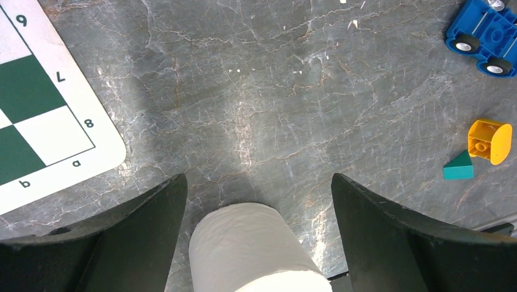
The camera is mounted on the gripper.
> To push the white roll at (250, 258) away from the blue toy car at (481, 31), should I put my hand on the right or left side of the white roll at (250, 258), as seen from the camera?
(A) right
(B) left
A
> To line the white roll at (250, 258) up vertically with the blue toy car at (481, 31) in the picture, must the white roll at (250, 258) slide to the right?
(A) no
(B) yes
B
